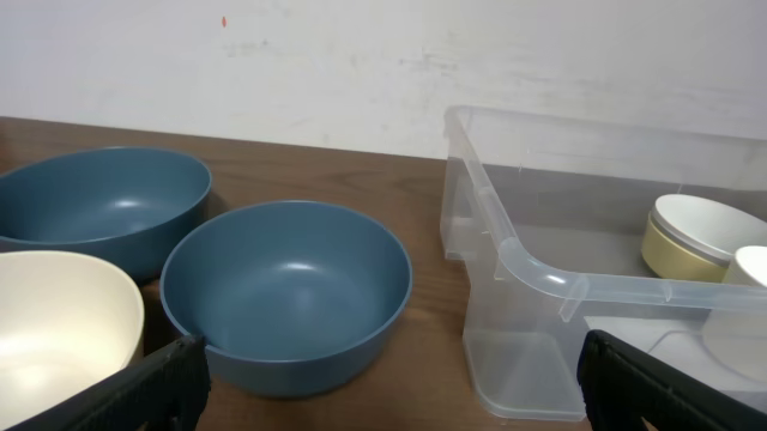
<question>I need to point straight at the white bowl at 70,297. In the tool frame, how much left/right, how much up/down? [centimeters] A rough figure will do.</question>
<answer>21 to the left, 9 down</answer>
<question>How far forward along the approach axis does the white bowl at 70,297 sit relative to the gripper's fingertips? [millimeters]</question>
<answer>135</answer>
